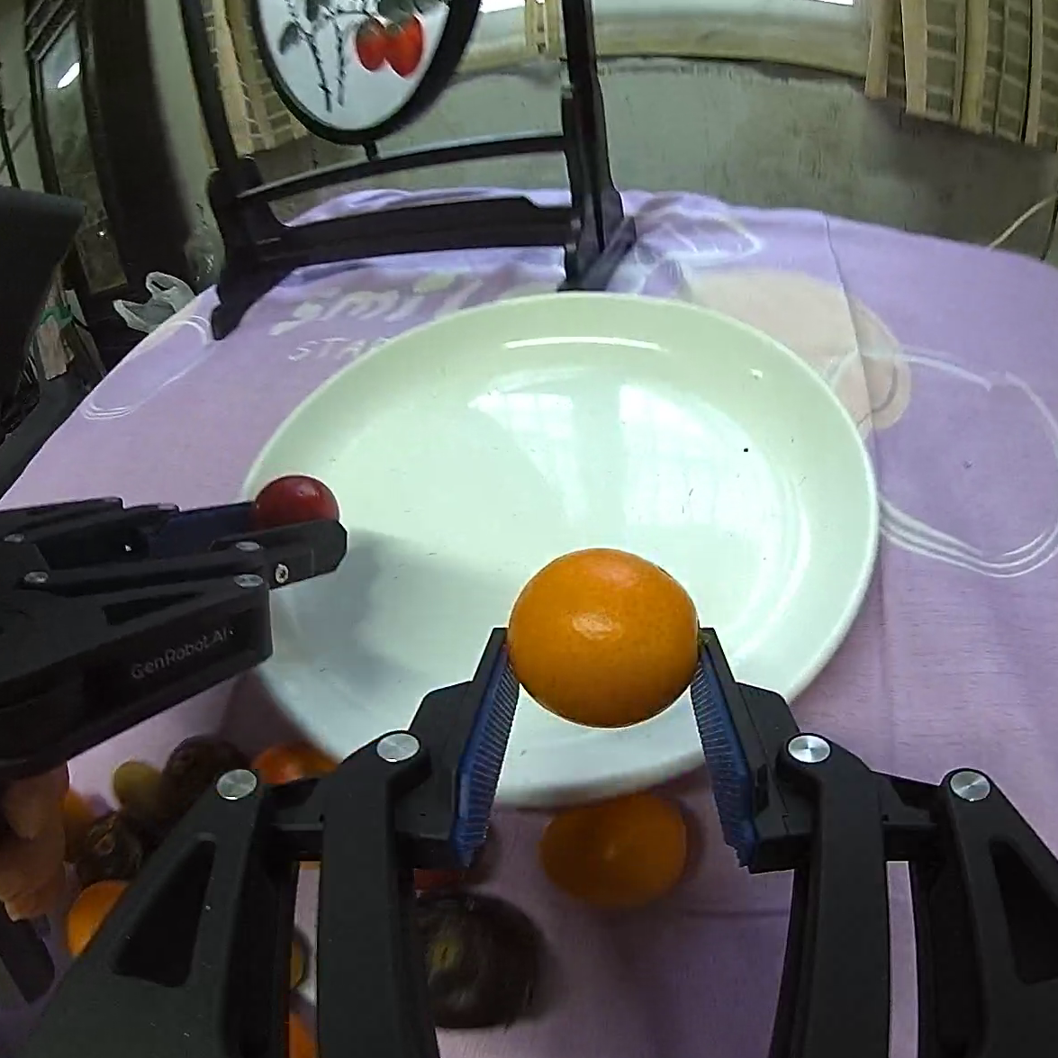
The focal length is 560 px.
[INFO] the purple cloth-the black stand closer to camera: the purple cloth
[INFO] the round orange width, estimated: 1.5 in
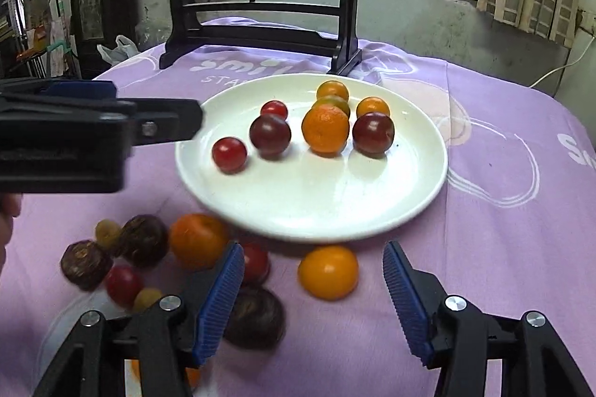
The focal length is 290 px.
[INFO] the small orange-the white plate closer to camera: the small orange
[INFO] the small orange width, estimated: 1.5 in
